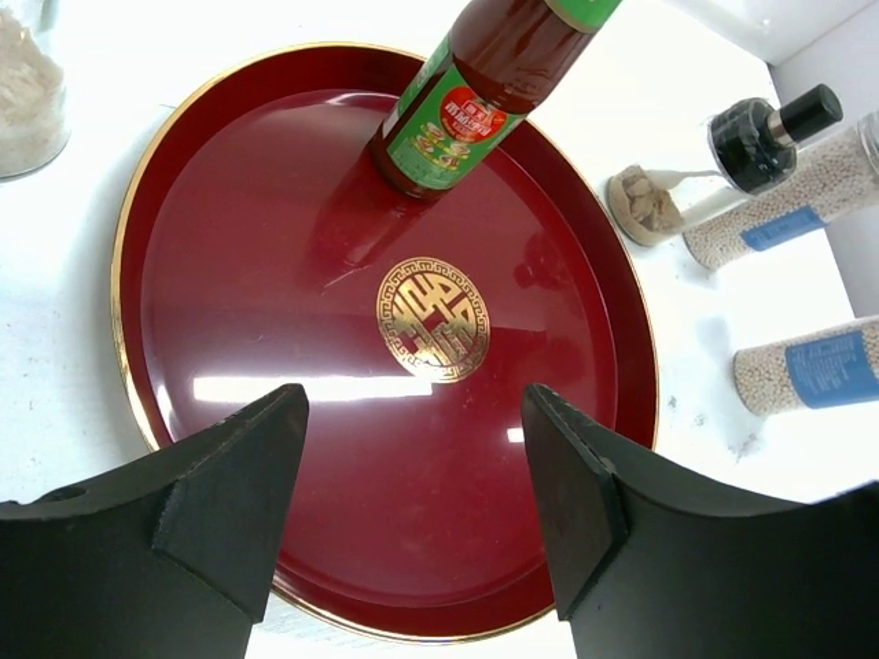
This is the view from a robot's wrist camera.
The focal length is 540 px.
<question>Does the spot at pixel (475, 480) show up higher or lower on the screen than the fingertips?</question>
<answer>lower</answer>
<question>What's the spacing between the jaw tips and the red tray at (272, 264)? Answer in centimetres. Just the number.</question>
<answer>13.0</answer>
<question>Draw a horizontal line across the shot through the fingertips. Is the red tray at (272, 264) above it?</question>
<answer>yes</answer>
